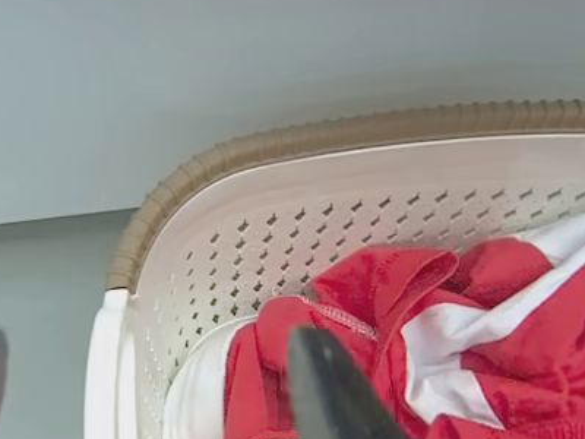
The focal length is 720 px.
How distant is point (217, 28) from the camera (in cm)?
26.3

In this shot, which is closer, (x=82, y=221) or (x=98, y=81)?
(x=98, y=81)

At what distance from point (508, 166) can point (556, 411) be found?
101mm

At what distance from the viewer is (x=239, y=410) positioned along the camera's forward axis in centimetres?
29.9

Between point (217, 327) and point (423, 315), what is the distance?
91 millimetres

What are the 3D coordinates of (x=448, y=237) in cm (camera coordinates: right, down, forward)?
(6.7, 0.9, 33.9)

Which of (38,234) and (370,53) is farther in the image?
(38,234)

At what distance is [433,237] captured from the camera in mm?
339

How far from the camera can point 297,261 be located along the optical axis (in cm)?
33.2

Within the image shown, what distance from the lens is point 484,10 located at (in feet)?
0.941

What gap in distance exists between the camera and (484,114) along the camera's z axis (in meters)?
0.287

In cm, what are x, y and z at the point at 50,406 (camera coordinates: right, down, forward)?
(-12.5, 9.7, 35.2)

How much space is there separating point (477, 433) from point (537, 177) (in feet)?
0.345

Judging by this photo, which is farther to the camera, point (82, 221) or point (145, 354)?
point (82, 221)

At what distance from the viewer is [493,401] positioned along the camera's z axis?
306 millimetres

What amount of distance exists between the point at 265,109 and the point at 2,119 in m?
0.109

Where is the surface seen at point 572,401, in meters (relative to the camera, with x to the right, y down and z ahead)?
(0.114, 0.076, 0.313)

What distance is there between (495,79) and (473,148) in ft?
0.165

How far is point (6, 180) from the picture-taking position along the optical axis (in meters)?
0.324

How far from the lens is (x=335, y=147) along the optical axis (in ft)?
0.915
